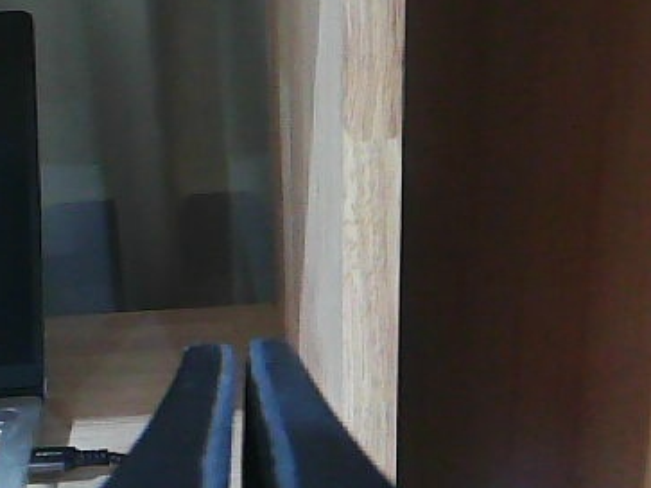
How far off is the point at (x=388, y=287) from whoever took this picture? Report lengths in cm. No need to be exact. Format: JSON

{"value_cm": 28}

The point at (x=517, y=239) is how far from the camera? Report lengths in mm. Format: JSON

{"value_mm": 497}

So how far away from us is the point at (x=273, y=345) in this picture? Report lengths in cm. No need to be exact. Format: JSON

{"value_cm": 12}

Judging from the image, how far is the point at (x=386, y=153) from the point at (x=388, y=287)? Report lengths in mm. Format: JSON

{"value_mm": 45}

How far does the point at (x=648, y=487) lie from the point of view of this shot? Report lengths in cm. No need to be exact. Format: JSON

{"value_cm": 34}

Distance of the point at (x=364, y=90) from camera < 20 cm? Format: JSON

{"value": false}

